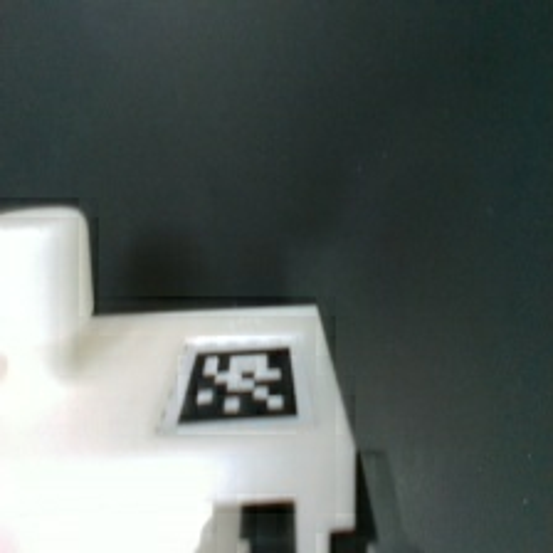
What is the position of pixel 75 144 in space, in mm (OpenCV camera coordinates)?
(-57, -20, 110)

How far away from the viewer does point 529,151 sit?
114 millimetres

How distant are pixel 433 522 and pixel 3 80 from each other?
149 millimetres

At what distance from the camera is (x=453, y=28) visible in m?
0.108

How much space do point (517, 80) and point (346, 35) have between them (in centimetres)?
4.9

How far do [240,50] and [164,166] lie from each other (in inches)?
1.12

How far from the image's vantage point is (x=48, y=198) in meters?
0.111

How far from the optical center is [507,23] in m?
0.109

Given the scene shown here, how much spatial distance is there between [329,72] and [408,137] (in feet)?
0.083

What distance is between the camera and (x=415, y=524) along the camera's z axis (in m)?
0.130

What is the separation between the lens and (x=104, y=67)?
0.107 metres

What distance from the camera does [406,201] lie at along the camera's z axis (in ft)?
0.377

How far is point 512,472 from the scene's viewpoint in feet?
0.421

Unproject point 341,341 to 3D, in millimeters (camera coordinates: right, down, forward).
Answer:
(19, 12, 120)

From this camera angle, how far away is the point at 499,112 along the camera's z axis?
0.112m

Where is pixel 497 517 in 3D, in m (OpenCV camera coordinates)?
(0.072, 0.046, 0.130)

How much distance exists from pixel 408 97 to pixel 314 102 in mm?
27
